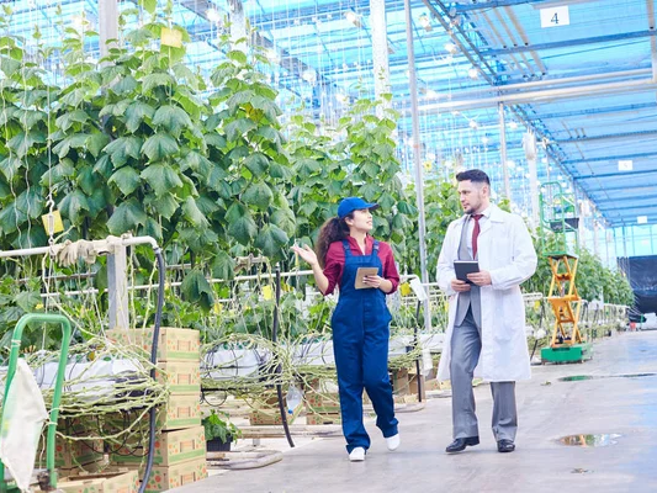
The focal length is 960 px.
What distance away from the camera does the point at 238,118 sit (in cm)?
554

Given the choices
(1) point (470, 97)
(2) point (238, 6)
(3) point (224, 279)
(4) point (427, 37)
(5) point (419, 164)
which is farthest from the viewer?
(1) point (470, 97)

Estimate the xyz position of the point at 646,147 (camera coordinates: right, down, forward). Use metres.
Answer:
(9.49, -2.96, 28.90)

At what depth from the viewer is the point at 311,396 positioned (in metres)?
7.47

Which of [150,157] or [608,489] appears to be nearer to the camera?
[608,489]

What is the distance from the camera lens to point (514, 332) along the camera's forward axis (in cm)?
487

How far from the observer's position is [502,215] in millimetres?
5084

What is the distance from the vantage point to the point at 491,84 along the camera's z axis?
19.8 meters

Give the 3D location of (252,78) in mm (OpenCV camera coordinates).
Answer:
(-444, -977, 5597)

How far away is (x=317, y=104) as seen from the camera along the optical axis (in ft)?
64.2

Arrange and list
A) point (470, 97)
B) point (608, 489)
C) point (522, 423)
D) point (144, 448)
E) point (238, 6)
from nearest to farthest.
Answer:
point (608, 489) → point (144, 448) → point (522, 423) → point (238, 6) → point (470, 97)

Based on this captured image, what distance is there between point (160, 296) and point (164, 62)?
143 centimetres

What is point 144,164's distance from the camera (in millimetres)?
4768

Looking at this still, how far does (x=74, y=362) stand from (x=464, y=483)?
168 cm

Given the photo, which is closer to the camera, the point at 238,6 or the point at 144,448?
the point at 144,448

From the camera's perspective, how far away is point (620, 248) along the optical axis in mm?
50387

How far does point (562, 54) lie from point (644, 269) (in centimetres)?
3187

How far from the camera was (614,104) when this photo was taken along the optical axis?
2281 centimetres

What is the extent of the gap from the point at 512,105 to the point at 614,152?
9.88 metres

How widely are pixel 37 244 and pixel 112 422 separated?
3.46ft

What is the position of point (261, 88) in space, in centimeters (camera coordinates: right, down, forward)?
(-39, -92, 561)

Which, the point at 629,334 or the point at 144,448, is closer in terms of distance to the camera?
the point at 144,448

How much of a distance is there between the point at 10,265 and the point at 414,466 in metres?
2.37
